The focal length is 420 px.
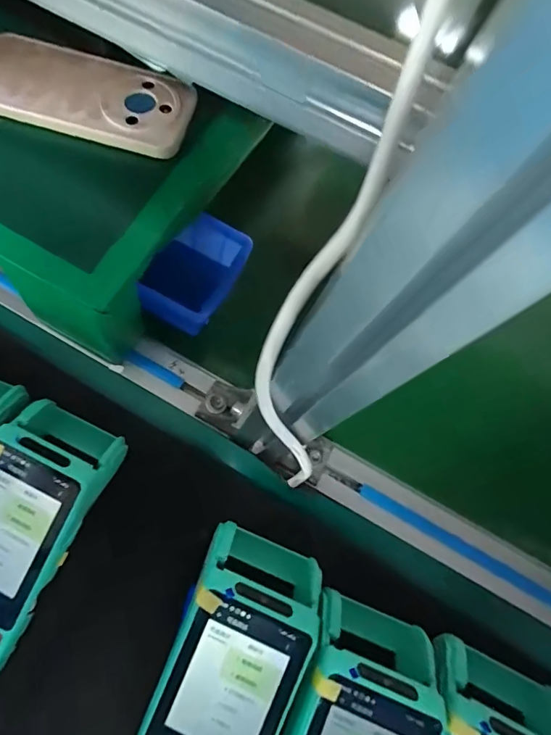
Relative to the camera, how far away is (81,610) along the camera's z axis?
287mm

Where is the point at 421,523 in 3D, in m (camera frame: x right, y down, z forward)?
(0.116, 0.130, 0.374)

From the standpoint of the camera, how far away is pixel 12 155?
12.77 inches

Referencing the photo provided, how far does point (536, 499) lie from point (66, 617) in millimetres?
427

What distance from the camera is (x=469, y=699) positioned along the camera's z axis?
0.275 metres

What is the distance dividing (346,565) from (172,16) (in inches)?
14.46

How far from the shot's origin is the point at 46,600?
0.928 feet

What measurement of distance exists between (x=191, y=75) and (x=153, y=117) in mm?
83

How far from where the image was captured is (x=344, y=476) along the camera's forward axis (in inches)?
14.64

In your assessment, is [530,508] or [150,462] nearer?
[150,462]

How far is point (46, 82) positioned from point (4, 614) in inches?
14.92

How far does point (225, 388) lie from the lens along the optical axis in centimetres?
36.6

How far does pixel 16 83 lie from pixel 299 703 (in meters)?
0.468

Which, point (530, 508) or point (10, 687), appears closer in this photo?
point (10, 687)

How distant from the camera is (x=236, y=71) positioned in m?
0.230

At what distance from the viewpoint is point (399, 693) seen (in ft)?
0.842

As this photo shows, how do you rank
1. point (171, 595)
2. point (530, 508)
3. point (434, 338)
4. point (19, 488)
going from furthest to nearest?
point (530, 508), point (171, 595), point (19, 488), point (434, 338)

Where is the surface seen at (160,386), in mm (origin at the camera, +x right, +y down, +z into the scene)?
(-104, 17, 361)

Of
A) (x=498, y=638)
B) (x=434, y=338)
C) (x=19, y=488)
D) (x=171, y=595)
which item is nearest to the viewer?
(x=434, y=338)

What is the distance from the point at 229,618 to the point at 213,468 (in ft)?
0.356

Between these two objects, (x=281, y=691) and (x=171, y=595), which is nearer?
(x=281, y=691)

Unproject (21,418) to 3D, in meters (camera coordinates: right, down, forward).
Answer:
(-0.180, 0.036, 0.273)

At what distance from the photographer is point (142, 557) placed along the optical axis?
0.305m
